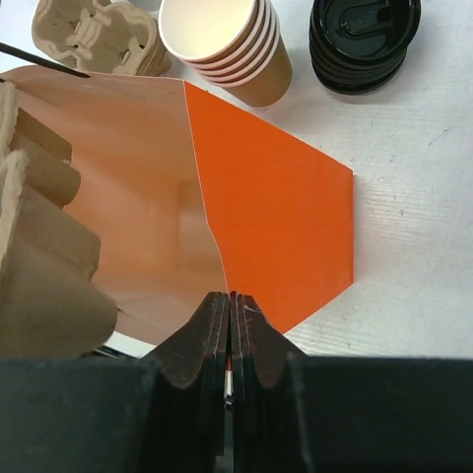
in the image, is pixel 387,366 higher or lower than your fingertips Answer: Lower.
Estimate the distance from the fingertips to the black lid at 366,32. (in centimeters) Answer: ~29.7 centimeters.
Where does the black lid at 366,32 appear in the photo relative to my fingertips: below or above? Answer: Above.
